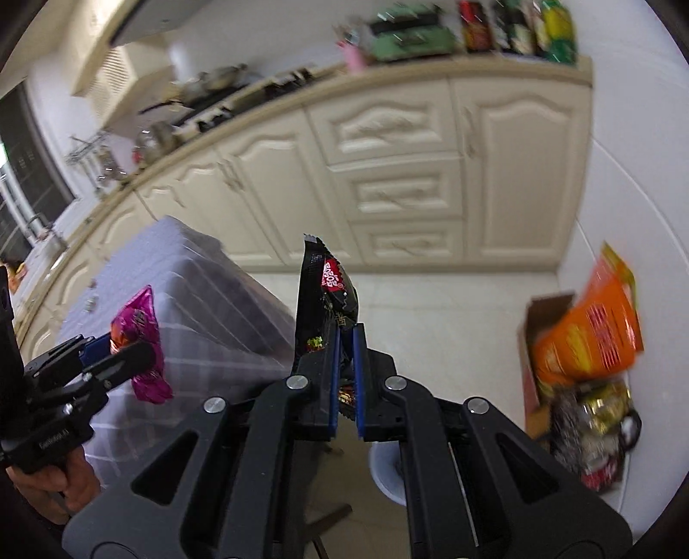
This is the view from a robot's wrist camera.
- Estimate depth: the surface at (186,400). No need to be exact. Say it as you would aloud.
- Two hundred twenty-three millimetres.
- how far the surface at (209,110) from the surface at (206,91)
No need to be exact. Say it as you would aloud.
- One hundred seventy-nine millimetres.
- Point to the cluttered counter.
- (388,73)
